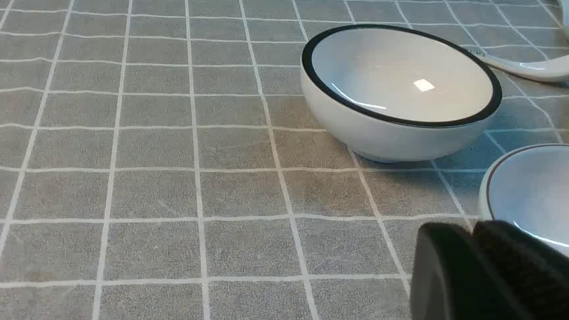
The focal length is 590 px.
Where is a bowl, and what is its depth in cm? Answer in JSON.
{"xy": [403, 94], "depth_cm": 37.0}
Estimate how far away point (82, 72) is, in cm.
40.8
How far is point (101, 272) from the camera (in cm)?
27.5
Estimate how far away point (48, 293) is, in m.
0.263
